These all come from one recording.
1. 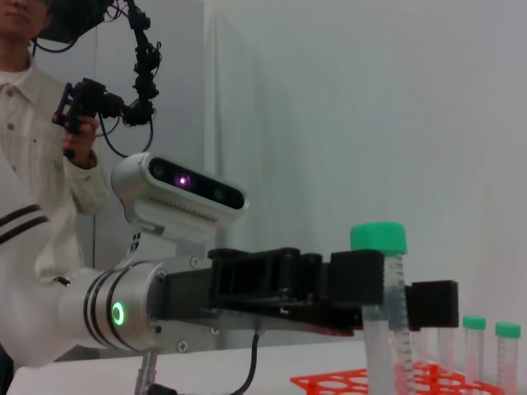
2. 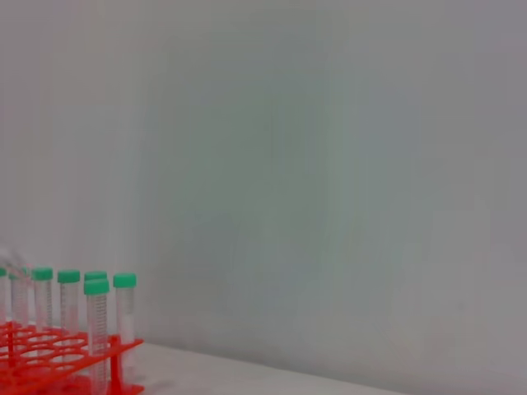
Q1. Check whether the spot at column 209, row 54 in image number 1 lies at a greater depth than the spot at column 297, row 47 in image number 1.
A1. yes

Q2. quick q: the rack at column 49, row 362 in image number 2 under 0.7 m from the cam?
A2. yes

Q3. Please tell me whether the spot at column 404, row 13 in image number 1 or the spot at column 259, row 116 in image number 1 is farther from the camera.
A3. My answer is the spot at column 259, row 116 in image number 1.

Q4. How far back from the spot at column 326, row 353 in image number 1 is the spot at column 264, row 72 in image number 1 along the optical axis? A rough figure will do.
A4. Something like 0.6 m.

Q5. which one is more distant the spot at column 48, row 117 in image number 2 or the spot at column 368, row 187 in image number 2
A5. The spot at column 48, row 117 in image number 2 is deeper.

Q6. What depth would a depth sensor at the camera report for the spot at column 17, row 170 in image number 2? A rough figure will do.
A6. 0.8 m from the camera.

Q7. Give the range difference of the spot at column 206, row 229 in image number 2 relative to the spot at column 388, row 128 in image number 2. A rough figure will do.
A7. 0.1 m more distance.

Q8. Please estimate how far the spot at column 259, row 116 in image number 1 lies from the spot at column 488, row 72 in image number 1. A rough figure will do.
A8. My estimate is 0.8 m.

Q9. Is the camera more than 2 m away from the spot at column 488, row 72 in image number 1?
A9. no

